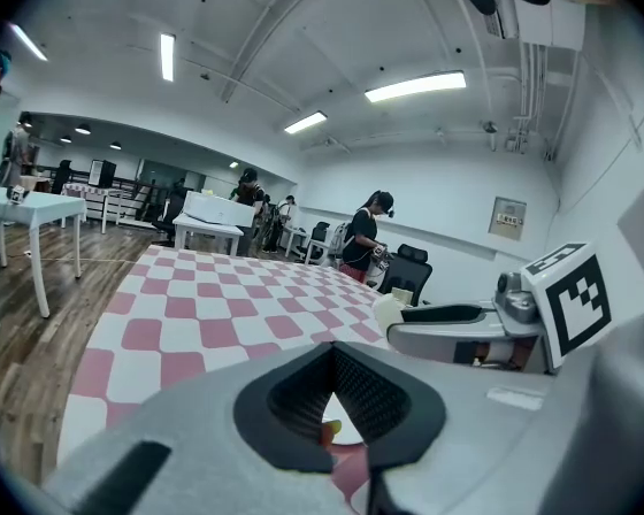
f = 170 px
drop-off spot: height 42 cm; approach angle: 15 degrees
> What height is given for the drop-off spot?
42 cm
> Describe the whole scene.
A grey gripper with black textured jaws fills the front of the view, and another device with a black and white square marker is on the right. Behind them is a table with a pink and white checkered cloth, in a room with a wood-look floor, white walls and bright ceiling lights. Several people stand further back near white tables and black office chairs.
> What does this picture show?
It shows a gripper over a table with a pink and white checkered cloth, in a bright room where people are standing in the background.
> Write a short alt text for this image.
Wide-angle view from a gripper above a checkered tablecloth in a white-walled workspace.
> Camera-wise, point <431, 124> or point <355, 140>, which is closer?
point <431, 124>
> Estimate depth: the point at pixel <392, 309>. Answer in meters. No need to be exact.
approximately 0.2 m
